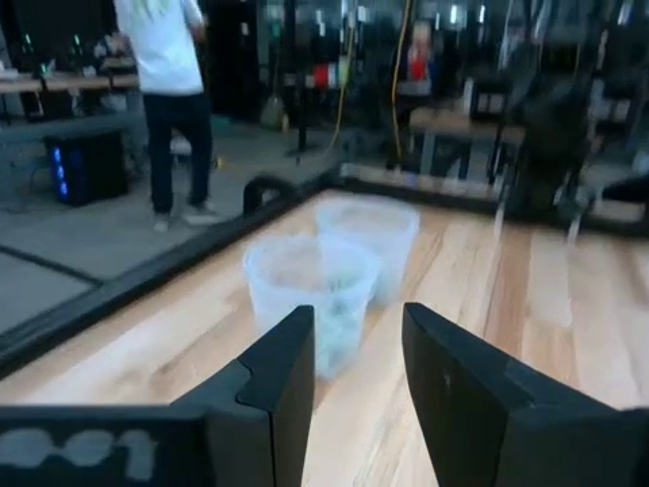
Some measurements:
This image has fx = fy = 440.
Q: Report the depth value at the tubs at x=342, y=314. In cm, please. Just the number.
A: 31.0
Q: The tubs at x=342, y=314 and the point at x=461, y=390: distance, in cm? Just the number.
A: 23.9
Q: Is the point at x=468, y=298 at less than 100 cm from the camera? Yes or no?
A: Yes.
